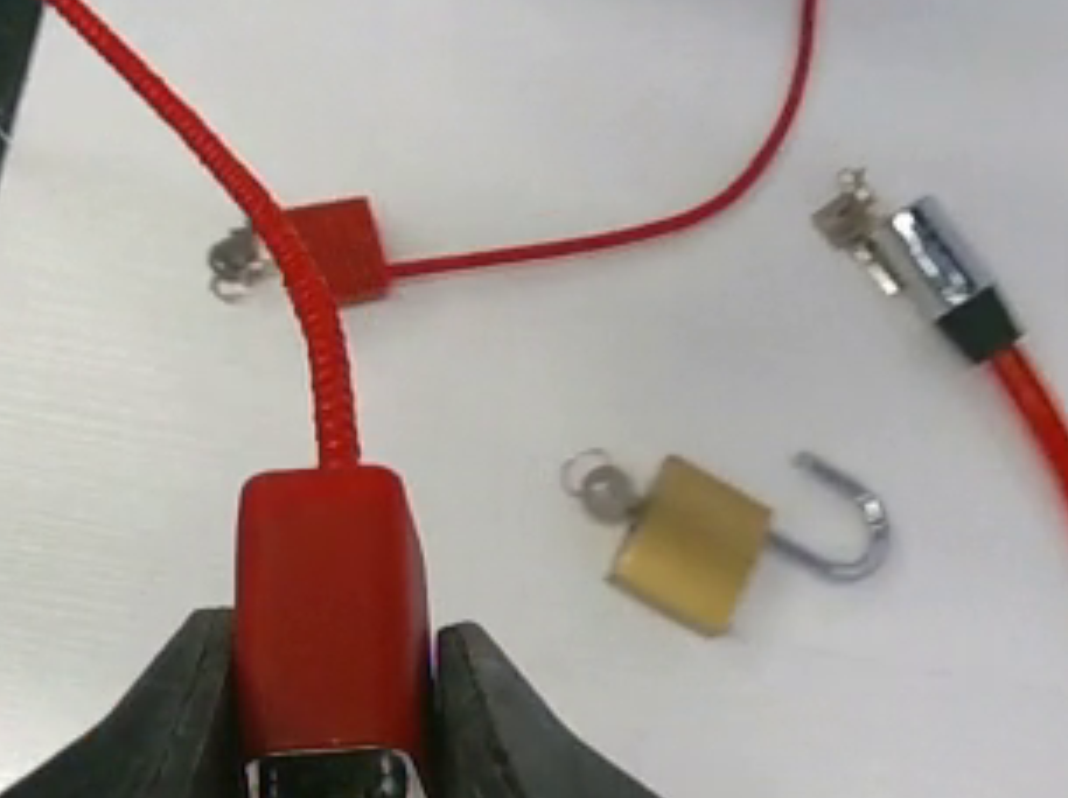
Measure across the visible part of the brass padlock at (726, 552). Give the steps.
Real size ~ 4.7 cm
Opposite edges: (726, 484), (726, 628)
Apparent size = 628 - 484 = 144 px
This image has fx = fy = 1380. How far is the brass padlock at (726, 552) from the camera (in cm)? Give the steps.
Depth = focal length * real size / apparent size = 1380 * 4.7 / 144 = 45.0 cm
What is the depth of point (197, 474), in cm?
44.1
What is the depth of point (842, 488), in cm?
47.1
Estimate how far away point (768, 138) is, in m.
0.508
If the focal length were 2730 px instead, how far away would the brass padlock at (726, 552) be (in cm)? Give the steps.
Depth = focal length * real size / apparent size = 2730 * 4.7 / 144 = 89.1 cm
